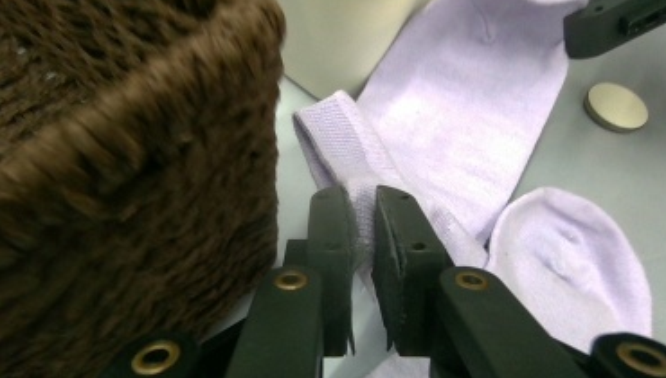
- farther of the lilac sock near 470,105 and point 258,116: the lilac sock near 470,105
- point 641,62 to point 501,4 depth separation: 9.4cm
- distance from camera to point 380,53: 18.2cm
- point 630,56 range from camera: 26.5cm
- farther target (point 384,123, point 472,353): point 384,123
